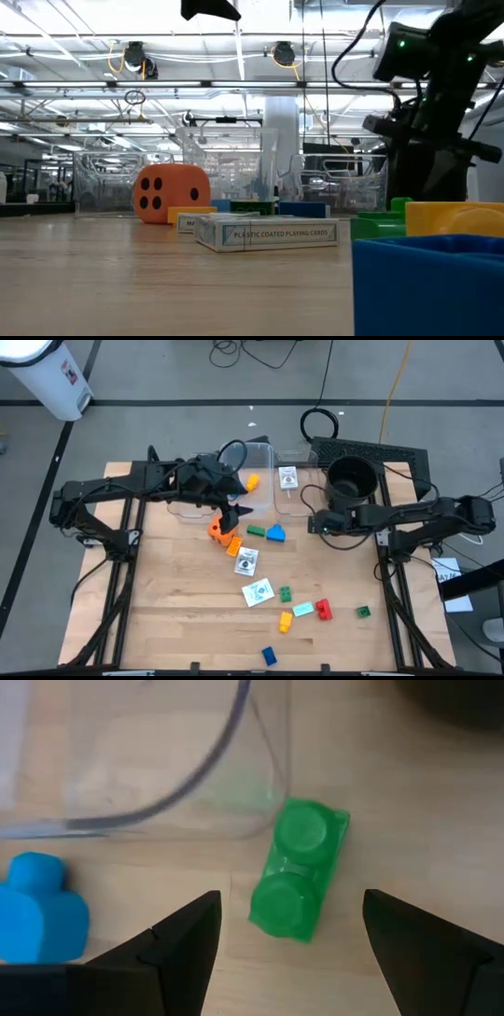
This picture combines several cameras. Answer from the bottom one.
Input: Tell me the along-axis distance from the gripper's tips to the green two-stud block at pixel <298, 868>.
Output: Something like 0.9 inches.
